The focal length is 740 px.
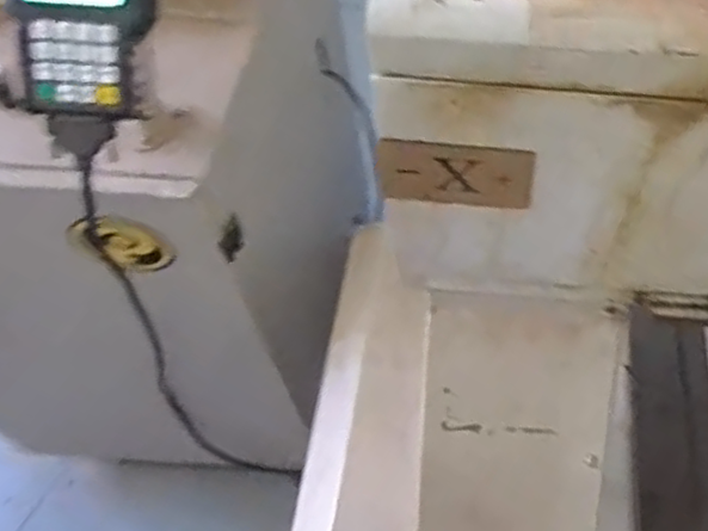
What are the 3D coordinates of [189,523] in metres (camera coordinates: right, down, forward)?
(-0.278, 0.461, 1.489)

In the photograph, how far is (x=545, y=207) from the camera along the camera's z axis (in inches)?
15.77

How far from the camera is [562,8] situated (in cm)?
30.3

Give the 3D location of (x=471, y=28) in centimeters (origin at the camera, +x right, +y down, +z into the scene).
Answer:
(5.1, -10.3, 30.9)

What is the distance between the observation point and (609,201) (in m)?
0.385

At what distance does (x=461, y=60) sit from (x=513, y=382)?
0.995 ft

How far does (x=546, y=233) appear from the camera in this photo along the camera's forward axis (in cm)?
42.3

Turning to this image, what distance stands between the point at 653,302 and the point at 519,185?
149 mm

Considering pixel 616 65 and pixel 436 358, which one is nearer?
pixel 616 65

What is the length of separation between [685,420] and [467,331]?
33.6 centimetres

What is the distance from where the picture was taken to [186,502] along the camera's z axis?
150.4 centimetres

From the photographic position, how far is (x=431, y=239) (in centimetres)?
45.3

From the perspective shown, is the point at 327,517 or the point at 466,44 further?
the point at 327,517

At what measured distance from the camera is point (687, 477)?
69.8 cm

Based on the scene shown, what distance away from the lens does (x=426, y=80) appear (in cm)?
33.8

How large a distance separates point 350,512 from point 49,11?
47.5 centimetres

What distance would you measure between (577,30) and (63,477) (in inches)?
59.02

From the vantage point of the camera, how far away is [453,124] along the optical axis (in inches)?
14.18

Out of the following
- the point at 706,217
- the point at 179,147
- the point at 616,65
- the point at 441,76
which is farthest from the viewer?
the point at 179,147

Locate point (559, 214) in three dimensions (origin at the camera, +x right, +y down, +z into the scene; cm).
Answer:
(11.7, -2.9, 40.4)

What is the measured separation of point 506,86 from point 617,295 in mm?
213

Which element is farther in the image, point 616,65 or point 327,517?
point 327,517

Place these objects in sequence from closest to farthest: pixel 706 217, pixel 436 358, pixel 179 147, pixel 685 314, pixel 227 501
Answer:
pixel 706 217, pixel 685 314, pixel 436 358, pixel 179 147, pixel 227 501
